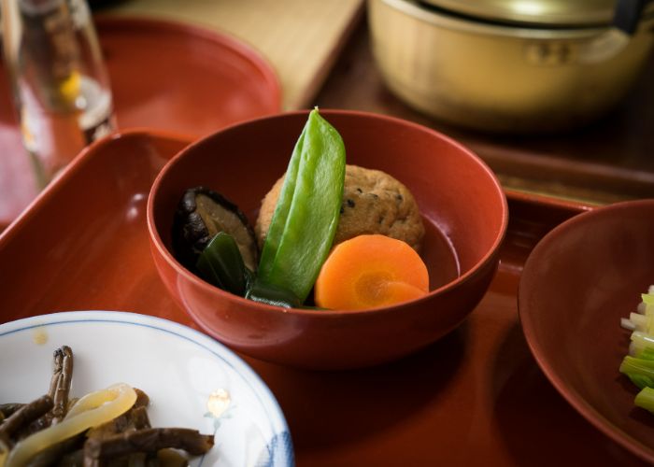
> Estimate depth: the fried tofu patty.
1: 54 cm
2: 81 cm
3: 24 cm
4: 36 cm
4
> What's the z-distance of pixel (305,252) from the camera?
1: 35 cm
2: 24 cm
1
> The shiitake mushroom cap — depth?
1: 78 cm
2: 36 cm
2
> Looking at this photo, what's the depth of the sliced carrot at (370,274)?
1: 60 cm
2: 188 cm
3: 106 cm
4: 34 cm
4
